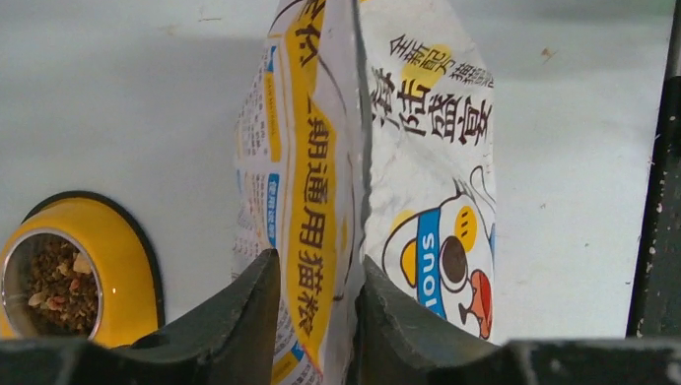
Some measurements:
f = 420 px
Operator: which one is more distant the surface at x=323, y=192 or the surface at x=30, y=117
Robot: surface at x=30, y=117
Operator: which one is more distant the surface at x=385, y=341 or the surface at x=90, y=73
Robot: surface at x=90, y=73
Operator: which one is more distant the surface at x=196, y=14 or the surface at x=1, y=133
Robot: surface at x=1, y=133
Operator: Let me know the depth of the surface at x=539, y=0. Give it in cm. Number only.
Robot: 34.9
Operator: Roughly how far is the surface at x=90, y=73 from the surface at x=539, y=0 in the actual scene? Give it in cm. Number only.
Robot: 44.5
